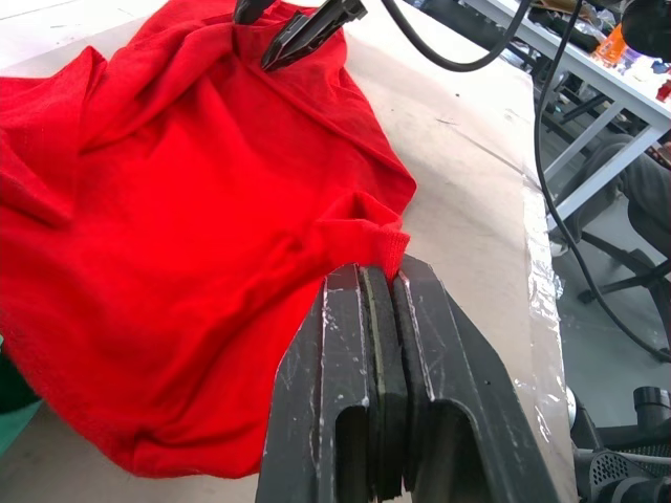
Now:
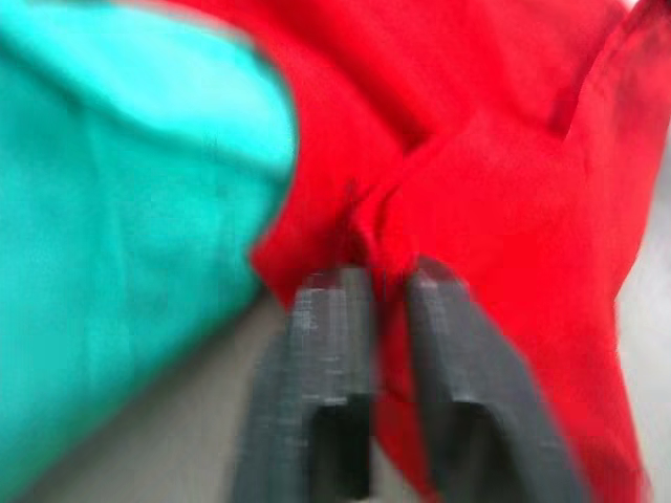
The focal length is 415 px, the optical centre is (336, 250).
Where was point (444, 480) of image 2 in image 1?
on the gripper
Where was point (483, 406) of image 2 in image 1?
on the gripper
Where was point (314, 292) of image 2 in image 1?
moved
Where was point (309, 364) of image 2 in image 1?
moved
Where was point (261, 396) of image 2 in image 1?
on the gripper
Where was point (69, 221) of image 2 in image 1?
out of view
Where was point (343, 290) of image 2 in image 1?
moved
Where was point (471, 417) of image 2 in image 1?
on the gripper
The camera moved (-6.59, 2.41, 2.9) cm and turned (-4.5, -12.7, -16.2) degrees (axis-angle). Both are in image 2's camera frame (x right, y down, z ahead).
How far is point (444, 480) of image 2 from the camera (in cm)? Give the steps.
Same point in image 1: it moves with the camera, so can't triangulate
Depth by eye ≈ 6.7 cm
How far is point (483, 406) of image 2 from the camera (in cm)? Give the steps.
Same point in image 1: it moves with the camera, so can't triangulate
Depth by eye ≈ 5.8 cm
